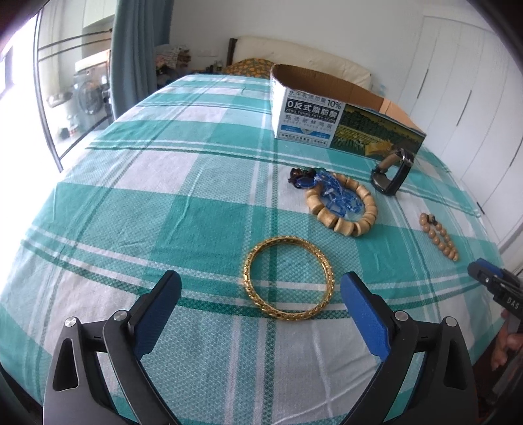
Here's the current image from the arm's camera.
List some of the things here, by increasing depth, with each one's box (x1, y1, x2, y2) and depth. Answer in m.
1. wooden bead bracelet: [305, 173, 378, 237], 0.182 m
2. cardboard box: [271, 65, 426, 160], 0.240 m
3. orange patterned pillow: [223, 58, 275, 79], 1.648 m

